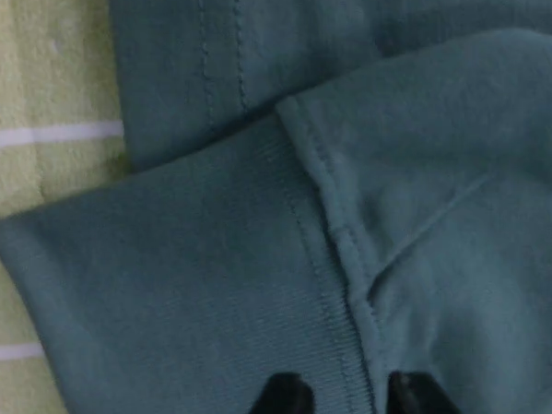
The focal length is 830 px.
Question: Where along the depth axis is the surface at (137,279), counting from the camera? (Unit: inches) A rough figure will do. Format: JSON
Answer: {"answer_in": 6}

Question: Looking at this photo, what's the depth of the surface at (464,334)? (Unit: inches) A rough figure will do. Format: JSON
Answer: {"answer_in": 6}

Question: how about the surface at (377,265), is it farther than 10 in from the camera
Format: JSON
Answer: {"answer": false}

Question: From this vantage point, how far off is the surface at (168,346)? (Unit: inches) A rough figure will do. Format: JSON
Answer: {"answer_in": 6}

